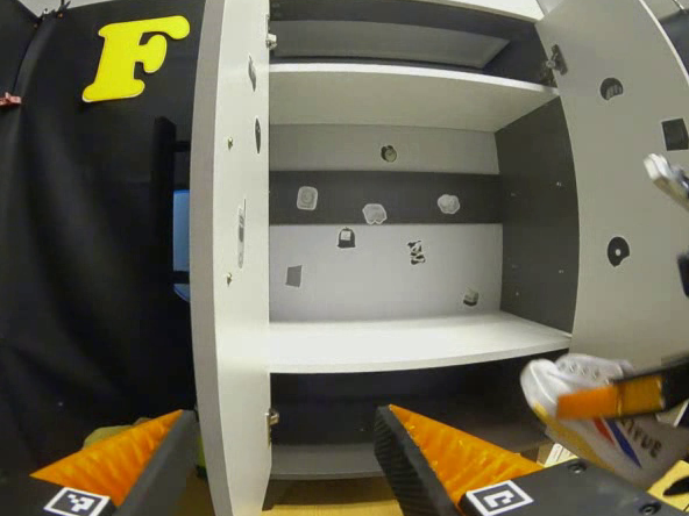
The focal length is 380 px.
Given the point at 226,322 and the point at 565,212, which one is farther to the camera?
the point at 565,212

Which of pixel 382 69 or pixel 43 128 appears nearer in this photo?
pixel 382 69

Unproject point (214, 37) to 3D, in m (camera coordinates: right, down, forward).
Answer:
(-0.075, -0.157, 0.184)

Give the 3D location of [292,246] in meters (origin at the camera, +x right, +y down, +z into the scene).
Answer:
(-0.101, -0.024, 0.724)

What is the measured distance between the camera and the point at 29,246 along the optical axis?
0.693m

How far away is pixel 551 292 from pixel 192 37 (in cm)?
107.1

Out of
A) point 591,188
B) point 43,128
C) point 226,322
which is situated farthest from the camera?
point 43,128

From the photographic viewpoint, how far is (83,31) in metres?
0.687

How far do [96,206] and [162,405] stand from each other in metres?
0.597

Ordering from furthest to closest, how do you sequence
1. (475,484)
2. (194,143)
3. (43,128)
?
(43,128), (194,143), (475,484)

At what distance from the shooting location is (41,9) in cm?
63.2

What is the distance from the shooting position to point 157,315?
0.791m

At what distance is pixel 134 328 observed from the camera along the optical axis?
779mm

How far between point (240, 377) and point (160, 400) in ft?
2.325

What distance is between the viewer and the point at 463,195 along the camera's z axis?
2.495 ft

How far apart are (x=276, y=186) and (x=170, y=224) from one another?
0.946 ft

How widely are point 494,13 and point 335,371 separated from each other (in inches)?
27.21

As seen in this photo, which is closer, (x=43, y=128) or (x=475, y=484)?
(x=475, y=484)

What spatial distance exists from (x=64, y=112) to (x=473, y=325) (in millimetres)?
1112

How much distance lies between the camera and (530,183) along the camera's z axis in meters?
0.640

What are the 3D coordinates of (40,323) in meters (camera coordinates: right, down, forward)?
(-0.754, 0.206, 0.696)

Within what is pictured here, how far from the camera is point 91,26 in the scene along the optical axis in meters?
0.693

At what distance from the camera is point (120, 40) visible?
0.720 m
